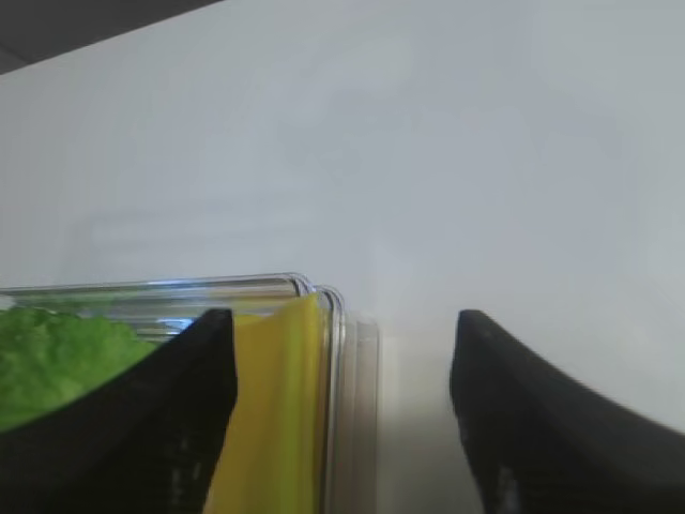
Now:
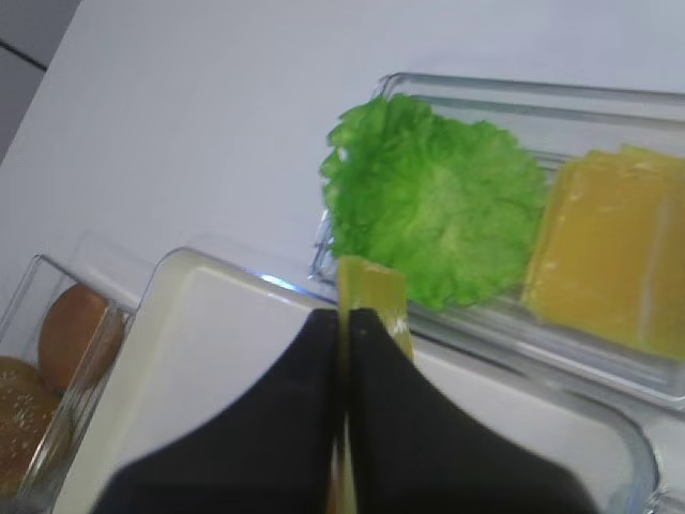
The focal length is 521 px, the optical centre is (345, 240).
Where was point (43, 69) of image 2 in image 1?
out of view
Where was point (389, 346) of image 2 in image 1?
on the gripper
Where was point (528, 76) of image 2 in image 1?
[172, 232]
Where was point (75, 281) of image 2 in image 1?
out of view
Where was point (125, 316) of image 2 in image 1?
out of view
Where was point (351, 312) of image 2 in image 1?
on the gripper
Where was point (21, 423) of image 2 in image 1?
out of view
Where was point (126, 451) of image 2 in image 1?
out of view
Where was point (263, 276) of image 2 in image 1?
out of view
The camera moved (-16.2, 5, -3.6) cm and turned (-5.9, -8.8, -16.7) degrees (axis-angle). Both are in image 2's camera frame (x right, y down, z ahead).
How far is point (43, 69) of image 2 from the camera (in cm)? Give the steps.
Match in image 1: out of view, so can't triangulate
Estimated depth: about 71.0 cm
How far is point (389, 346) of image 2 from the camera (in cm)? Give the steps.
Match in image 1: it moves with the camera, so can't triangulate
Estimated depth: about 9.7 cm
